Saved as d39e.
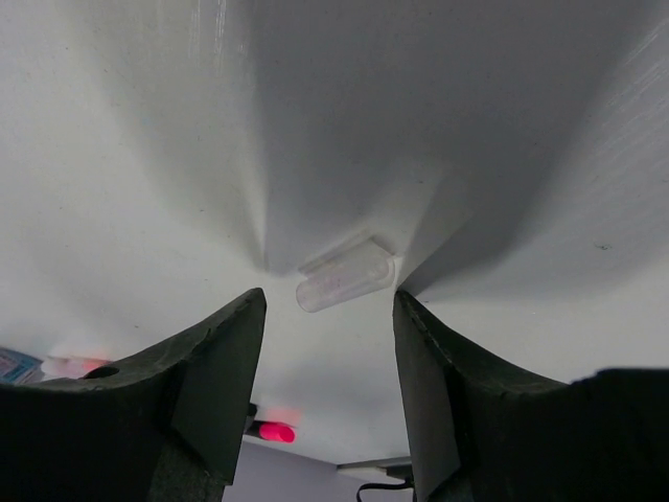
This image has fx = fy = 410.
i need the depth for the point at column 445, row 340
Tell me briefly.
Around 9.6 cm.

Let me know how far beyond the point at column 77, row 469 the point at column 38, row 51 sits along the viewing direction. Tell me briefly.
3.6 cm behind.

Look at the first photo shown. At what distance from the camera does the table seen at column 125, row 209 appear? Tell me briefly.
Estimated at 13.5 cm.

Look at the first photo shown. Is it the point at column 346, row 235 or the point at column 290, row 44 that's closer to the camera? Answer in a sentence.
That's the point at column 290, row 44.

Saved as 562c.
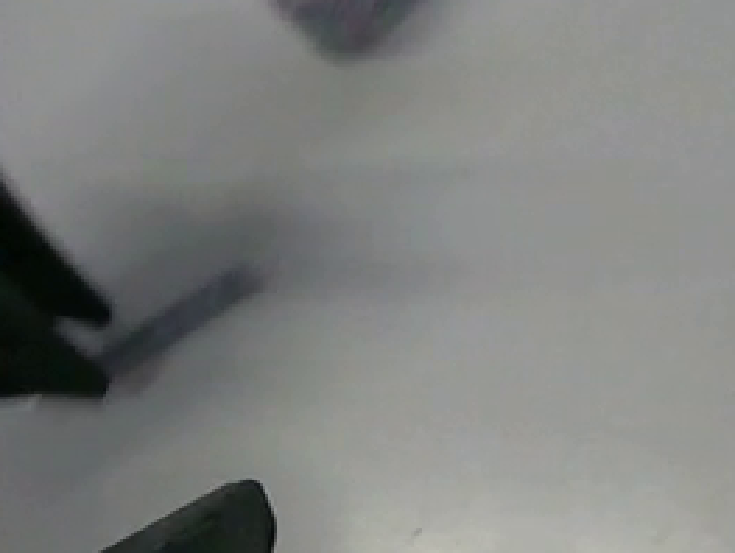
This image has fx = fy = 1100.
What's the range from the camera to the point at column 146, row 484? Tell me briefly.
Estimated at 43.7 cm.

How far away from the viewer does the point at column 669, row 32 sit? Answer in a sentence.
The camera is 39.5 cm from the point at column 669, row 32.

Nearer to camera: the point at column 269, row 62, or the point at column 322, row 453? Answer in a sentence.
The point at column 322, row 453 is closer.

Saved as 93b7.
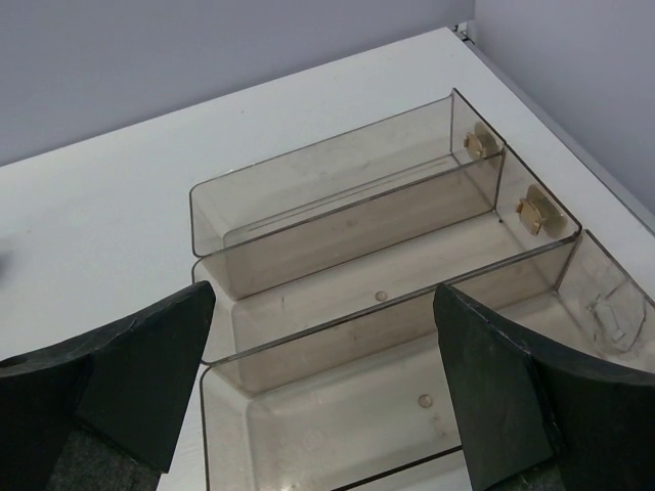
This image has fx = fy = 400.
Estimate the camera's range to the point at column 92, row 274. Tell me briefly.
Looks like 36.6 cm.

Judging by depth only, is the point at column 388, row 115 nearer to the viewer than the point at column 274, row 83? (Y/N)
Y

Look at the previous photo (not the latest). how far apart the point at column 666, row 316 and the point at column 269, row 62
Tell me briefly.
Approximately 22.5 cm.

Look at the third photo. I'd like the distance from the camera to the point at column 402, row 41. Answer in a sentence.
I'd estimate 50.7 cm.

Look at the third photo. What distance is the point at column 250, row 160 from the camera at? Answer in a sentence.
The depth is 42.0 cm.

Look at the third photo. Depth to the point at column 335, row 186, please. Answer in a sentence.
I'd estimate 35.3 cm.

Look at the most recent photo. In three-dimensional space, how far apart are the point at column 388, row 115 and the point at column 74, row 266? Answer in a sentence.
They're about 34.4 cm apart.

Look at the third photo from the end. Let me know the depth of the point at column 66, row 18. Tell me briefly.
Depth: 7.9 cm.

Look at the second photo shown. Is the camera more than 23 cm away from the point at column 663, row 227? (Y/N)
Y

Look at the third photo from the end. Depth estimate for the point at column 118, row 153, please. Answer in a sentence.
I'd estimate 11.1 cm.

